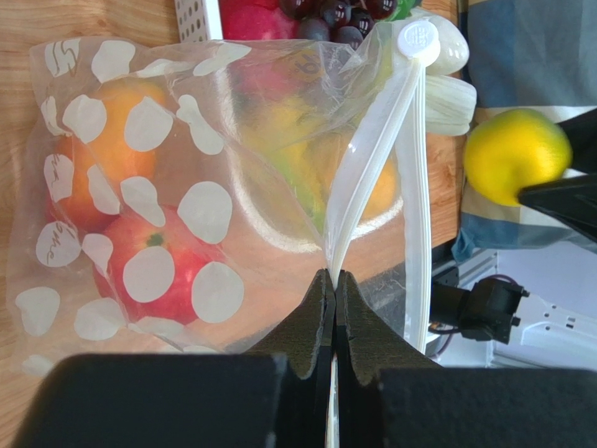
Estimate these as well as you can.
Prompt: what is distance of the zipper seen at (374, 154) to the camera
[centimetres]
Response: 13.0 cm

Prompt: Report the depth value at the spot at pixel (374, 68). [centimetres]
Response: 15.4 cm

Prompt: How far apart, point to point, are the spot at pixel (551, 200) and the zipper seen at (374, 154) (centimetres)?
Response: 19.7 cm

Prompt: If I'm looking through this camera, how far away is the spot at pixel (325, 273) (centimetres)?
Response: 13.4 cm

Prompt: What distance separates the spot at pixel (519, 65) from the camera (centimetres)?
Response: 57.9 cm

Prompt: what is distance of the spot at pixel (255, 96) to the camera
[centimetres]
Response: 17.1 cm

